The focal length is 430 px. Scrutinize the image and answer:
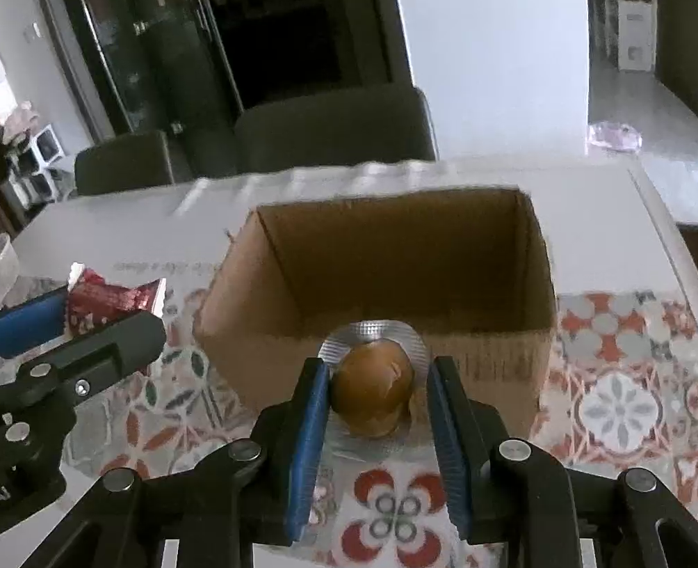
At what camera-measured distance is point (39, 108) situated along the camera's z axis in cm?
168.1

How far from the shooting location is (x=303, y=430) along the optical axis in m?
0.09

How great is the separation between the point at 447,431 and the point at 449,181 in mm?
568

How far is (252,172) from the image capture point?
0.78 meters

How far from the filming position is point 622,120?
2039mm

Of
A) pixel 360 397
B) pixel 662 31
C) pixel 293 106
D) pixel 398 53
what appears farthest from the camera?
pixel 662 31

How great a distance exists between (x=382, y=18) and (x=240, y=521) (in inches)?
54.69

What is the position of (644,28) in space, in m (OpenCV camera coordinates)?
(2.231, -1.911, 2.245)

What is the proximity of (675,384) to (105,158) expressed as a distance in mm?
1140

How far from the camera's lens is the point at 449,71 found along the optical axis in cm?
122.3

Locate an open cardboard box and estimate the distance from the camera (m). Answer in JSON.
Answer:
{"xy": [393, 255], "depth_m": 0.375}

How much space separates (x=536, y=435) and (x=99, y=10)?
7.001 ft

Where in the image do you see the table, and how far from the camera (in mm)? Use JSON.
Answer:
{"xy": [616, 186], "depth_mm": 508}

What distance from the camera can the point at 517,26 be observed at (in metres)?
1.06

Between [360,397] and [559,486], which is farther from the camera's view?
[360,397]

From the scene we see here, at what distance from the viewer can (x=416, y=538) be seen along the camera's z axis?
0.28 meters

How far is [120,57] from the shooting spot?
5.089 feet

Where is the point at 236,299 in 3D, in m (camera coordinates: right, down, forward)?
(-0.089, 0.013, 0.330)

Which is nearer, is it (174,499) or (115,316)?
(174,499)
